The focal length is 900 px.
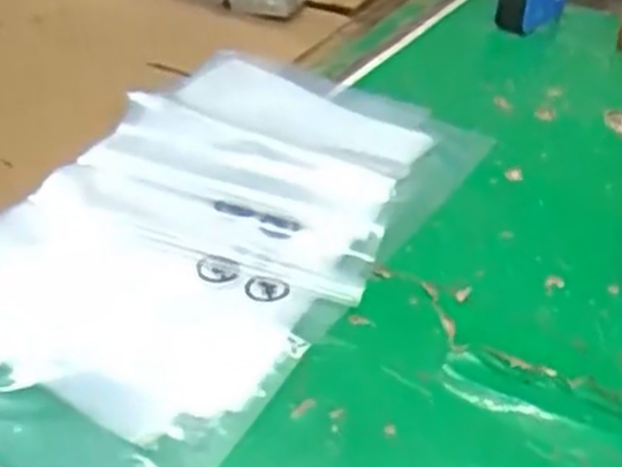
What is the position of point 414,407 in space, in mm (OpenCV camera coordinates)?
(70, 119, 614)

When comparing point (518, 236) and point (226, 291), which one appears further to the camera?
point (518, 236)

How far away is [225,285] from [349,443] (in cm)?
16.5

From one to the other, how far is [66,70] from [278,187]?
0.31 metres

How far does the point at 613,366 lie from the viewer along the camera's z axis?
2.172 ft

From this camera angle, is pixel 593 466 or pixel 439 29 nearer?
pixel 593 466

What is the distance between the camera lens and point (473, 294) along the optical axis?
722mm

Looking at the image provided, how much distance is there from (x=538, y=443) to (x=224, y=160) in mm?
364

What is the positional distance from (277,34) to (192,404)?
58.2cm

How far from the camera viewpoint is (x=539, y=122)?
93.9 centimetres

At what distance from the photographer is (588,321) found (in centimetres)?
70.9

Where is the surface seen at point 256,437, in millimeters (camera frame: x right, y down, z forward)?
(-35, 132, 583)

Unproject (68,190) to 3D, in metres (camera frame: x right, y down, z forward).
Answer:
(-0.200, -0.035, 0.742)

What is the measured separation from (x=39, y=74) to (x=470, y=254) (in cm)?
49.2

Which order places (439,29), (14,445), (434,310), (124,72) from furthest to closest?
(439,29)
(124,72)
(434,310)
(14,445)

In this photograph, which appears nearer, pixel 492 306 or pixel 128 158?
pixel 492 306

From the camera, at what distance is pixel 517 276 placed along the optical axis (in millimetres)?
745

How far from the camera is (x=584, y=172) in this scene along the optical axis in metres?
0.87

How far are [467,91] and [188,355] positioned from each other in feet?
1.65

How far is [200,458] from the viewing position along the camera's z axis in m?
0.57

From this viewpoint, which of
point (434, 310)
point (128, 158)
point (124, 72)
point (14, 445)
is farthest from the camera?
point (124, 72)

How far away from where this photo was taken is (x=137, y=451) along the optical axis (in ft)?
1.83

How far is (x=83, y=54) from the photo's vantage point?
94.3cm
